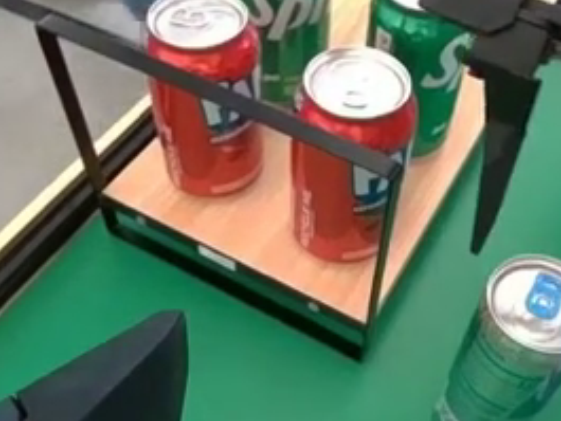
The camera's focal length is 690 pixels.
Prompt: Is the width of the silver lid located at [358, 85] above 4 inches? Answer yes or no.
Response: no

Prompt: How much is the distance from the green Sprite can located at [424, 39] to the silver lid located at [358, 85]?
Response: roughly 2.9 inches

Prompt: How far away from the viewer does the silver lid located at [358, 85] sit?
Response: roughly 13.8 inches

